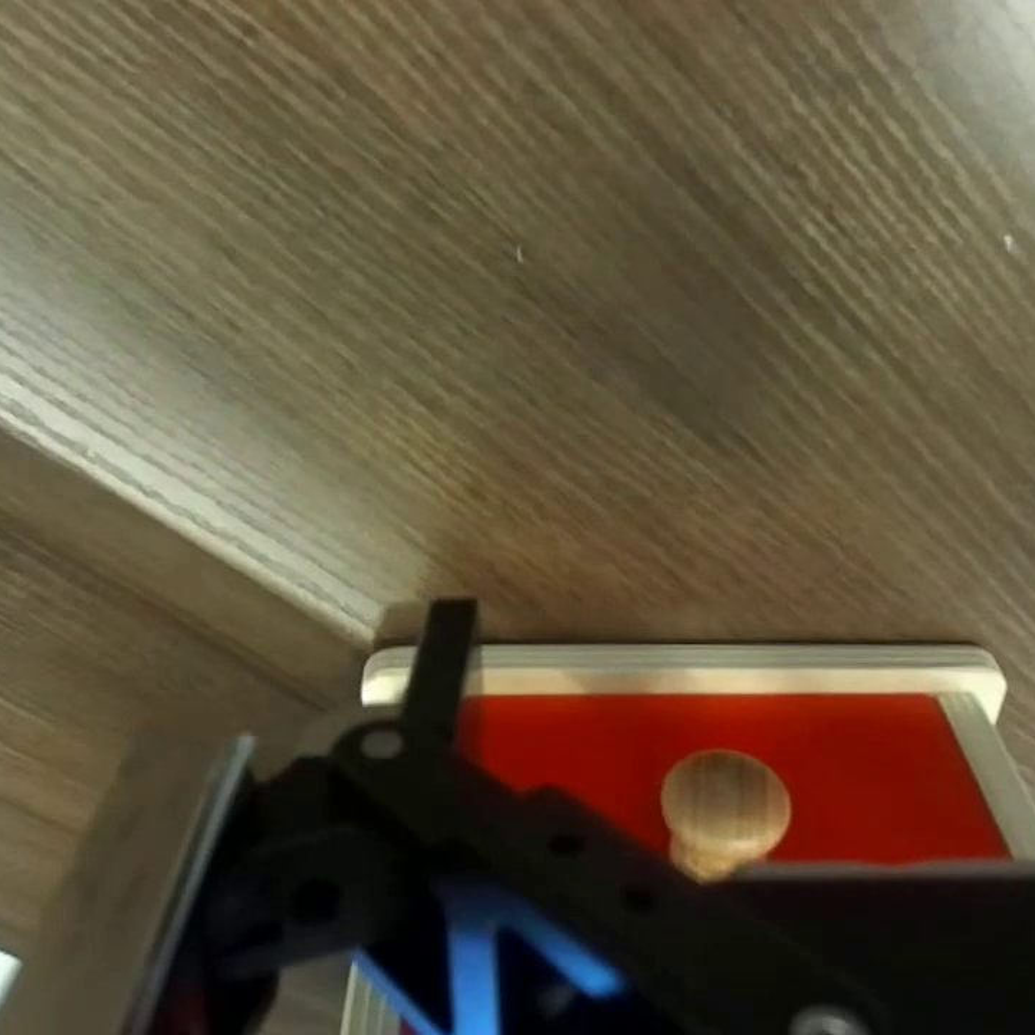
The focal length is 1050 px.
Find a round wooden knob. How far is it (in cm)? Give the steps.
Location: (723, 788)
Endpoints: (668, 822), (789, 801)
Size in pixels = √((789 − 668)² + (822 − 801)²) = 123 px
Physical size ≈ 2.4 cm
Distance = focal length × physical size / size in pixels = 1050 × 2.4 / 123 = 20.5 cm
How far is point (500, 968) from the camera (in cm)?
9.7
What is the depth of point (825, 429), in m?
0.219
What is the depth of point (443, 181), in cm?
18.9
